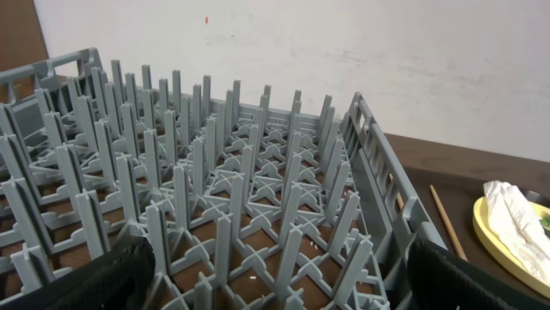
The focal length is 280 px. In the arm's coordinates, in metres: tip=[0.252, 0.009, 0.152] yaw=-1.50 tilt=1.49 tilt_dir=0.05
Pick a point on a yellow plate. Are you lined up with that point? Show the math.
Yellow plate: pixel (497, 249)
Spot straight below the gripper: below the picture
Offset right in the picture ≈ 0.286 m
Offset up in the picture ≈ 0.158 m
Picture right, in the arm's axes = (cos(yaw), sin(yaw)) = (cos(-1.50), sin(-1.50)) = (0.071, -0.997)
Picture up, in the arm's axes = (-sin(yaw), cos(yaw)) = (0.997, 0.071)
Move = offset right × picture right + offset up × picture up = 0.286 × (0.071, -0.997) + 0.158 × (0.997, 0.071) = (0.178, -0.274) m
New position = tip + move = (0.252, 0.009) + (0.178, -0.274) = (0.430, -0.265) m
Length of the move = √(0.178² + (-0.274)²) = 0.327 m
Lined up (within 0.02 m)? 0.327 ≥ 0.02, so no
